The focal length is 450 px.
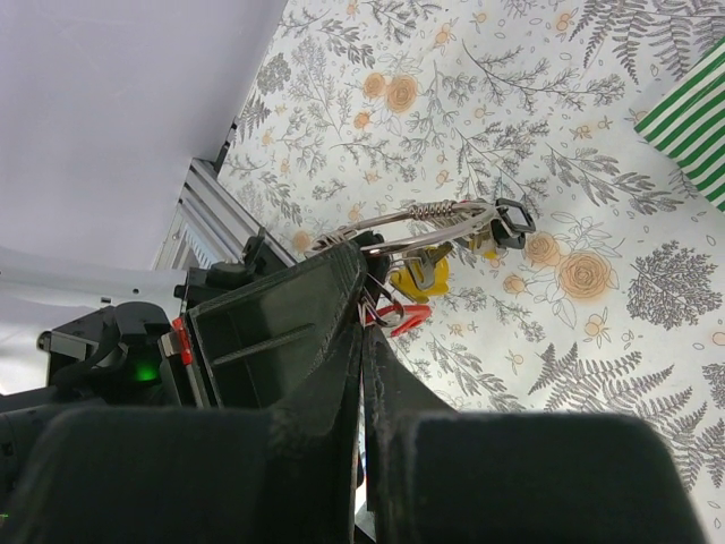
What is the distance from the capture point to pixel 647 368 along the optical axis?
32.9 centimetres

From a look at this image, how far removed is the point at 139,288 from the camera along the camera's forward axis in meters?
0.416

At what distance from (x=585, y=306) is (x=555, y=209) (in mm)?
84

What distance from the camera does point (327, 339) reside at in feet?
0.535

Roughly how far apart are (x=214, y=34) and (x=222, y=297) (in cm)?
57.6

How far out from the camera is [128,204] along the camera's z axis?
0.691 meters

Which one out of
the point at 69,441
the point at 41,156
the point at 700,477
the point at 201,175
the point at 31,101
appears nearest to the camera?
the point at 69,441

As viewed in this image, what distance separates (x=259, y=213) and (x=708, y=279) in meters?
0.497

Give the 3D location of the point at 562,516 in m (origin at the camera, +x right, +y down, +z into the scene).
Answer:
(0.013, 0.016, 0.029)

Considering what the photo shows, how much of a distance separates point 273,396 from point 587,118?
1.082 feet

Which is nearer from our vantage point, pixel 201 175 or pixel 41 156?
pixel 41 156

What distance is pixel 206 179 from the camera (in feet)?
2.256

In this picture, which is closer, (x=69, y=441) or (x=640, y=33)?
(x=69, y=441)

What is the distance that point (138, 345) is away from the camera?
267 mm

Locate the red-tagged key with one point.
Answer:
(421, 312)

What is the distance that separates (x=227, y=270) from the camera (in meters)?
0.456

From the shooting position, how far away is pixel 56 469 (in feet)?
0.103

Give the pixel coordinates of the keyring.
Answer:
[419,214]

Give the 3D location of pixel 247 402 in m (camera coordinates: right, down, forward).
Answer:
(-0.050, 0.052, 0.185)
